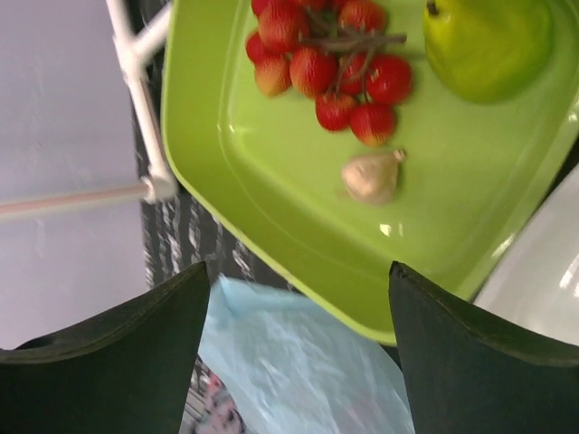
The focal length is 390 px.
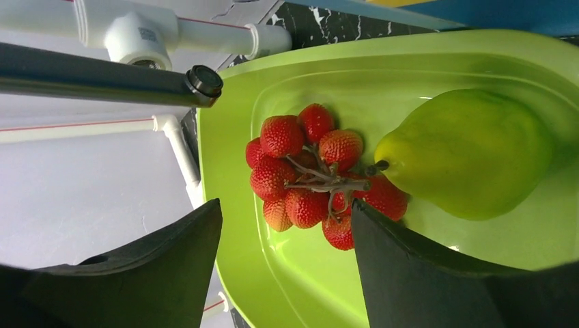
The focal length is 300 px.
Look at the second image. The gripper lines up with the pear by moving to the right.
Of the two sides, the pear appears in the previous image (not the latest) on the right.
